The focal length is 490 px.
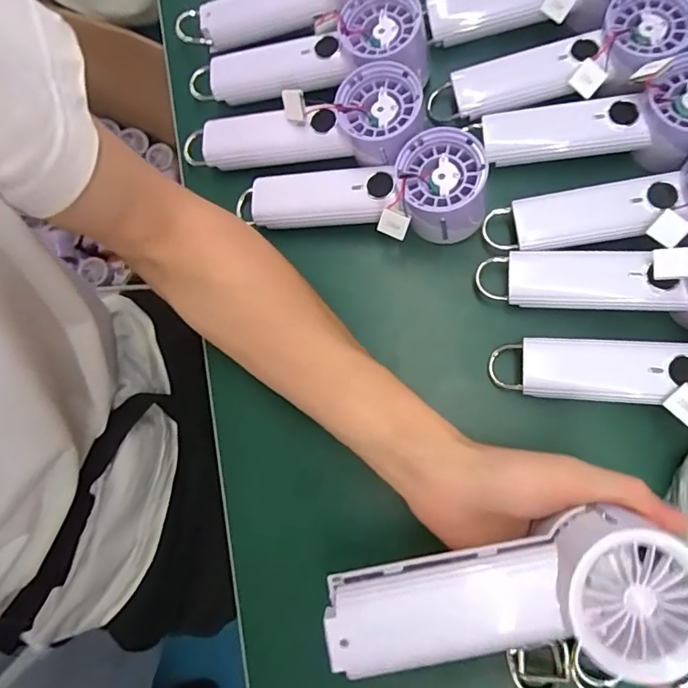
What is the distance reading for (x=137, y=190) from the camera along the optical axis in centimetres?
29.9

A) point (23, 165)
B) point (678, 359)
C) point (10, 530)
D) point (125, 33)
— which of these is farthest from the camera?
point (125, 33)

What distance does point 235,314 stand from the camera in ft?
1.049

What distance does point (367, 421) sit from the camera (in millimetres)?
292

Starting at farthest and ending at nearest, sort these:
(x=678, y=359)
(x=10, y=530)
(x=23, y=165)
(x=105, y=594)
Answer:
(x=105, y=594) → (x=10, y=530) → (x=678, y=359) → (x=23, y=165)

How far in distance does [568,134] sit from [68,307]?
0.370 meters

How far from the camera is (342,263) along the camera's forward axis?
40.1cm

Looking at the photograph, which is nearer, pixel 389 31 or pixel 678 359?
pixel 678 359

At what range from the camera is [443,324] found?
0.387 metres

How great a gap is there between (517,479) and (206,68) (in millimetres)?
389

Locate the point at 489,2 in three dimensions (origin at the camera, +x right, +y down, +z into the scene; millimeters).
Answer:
(118, -278, 375)

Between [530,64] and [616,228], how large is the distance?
0.143 meters

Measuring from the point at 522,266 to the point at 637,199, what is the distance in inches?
3.54

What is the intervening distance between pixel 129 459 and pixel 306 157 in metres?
0.294

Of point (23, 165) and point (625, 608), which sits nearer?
point (625, 608)

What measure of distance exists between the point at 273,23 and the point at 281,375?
0.288 meters

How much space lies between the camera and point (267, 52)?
0.384 metres

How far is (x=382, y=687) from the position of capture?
368mm

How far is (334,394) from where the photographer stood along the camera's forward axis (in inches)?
11.78

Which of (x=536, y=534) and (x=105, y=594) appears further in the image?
(x=105, y=594)

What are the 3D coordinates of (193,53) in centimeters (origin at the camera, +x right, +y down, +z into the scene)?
(-12.6, -24.4, 40.6)

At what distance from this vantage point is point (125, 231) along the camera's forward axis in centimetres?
30.4

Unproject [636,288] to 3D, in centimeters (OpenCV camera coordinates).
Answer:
(19.8, -3.8, 31.8)
